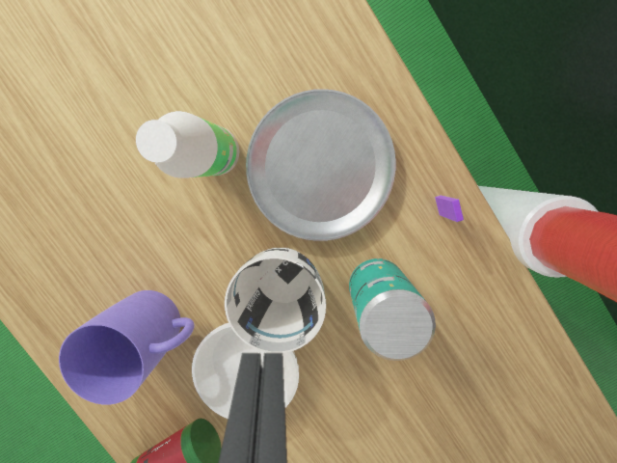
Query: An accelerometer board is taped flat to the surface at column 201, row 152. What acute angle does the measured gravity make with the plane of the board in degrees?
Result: 25
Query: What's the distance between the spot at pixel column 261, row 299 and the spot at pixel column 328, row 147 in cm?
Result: 19.1
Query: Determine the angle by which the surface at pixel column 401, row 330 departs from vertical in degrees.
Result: 90
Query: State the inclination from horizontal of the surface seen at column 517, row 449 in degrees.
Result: 0
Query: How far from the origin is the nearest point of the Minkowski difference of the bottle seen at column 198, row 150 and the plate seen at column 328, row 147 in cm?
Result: 1.2
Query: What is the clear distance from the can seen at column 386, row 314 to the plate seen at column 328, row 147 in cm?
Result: 3.9
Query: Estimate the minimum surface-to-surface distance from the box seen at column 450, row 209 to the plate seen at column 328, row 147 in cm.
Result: 5.3
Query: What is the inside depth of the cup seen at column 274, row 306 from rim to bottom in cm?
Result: 9.2
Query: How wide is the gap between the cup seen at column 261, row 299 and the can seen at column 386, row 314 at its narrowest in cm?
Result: 3.0
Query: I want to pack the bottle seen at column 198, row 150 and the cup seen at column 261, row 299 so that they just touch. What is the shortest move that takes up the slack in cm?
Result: 9.1
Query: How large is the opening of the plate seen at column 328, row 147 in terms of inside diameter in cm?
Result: 15.9
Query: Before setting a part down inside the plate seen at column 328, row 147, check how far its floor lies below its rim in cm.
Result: 1.5
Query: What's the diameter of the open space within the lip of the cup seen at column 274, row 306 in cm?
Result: 9.2
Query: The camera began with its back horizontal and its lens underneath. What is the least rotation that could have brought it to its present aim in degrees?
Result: 10
